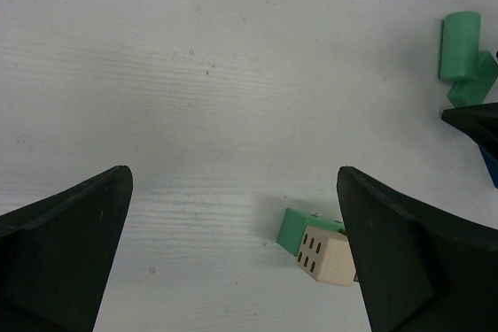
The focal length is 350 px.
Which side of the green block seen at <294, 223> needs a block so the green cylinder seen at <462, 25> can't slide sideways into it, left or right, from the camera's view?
Right.
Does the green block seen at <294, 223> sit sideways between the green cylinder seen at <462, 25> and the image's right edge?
No.
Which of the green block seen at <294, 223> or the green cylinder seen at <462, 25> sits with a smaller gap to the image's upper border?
The green cylinder.
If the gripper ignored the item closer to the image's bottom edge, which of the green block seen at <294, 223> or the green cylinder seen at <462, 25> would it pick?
The green cylinder.
